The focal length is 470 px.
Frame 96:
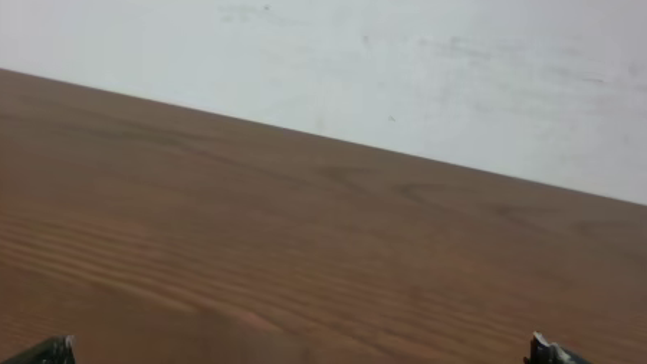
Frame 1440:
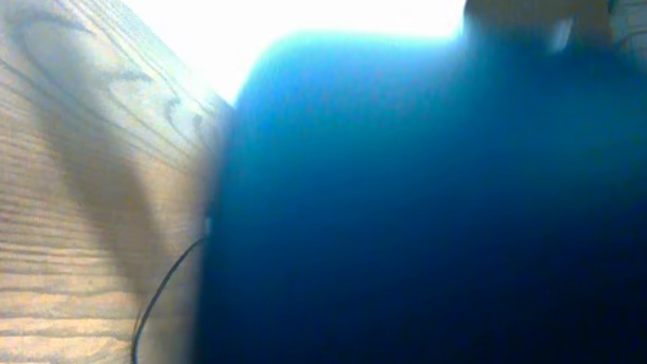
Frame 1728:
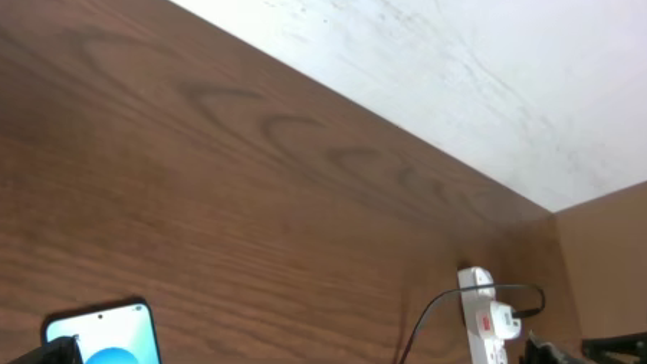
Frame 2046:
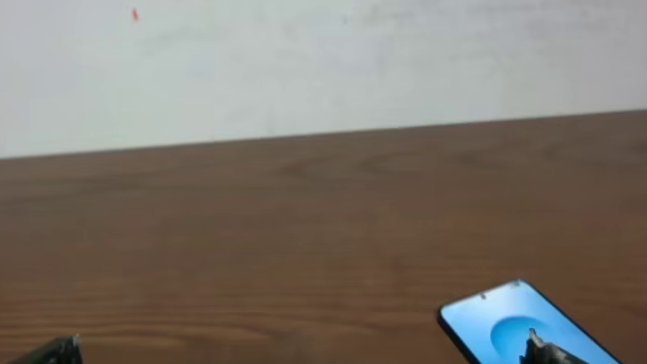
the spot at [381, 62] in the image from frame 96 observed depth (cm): 57
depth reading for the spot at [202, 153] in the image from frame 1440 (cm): 68
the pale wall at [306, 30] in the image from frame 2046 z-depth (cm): 56
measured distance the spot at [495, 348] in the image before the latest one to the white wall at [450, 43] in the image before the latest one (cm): 41
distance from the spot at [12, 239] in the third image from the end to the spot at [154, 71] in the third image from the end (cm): 30
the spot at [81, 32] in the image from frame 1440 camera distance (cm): 41
